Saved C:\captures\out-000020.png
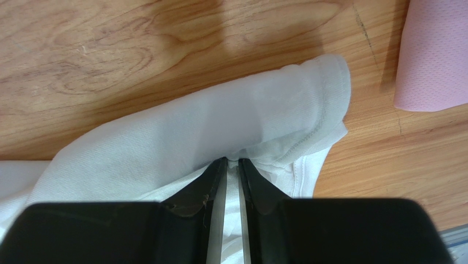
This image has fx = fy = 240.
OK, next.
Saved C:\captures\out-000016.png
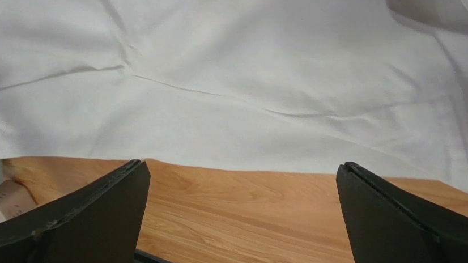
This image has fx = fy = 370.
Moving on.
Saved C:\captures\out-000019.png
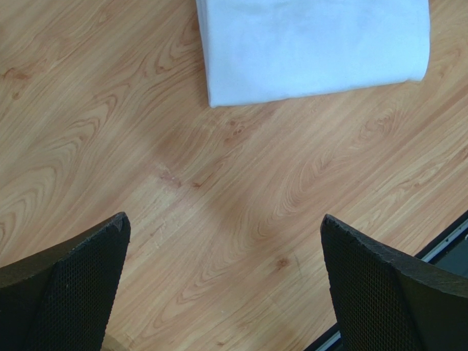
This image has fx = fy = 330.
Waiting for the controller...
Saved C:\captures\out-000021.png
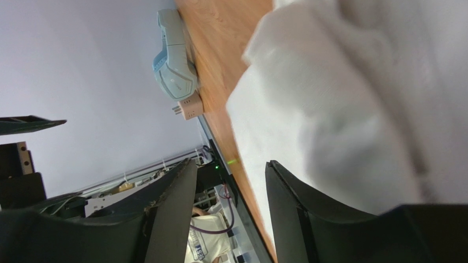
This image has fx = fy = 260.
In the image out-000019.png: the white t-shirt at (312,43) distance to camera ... 0.333 metres
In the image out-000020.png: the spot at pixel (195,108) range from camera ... 0.114 metres
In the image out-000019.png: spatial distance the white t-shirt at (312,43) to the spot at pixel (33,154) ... 0.308 metres
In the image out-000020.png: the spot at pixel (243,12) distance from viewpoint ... 0.096 metres
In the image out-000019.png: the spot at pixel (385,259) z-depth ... 0.094 metres
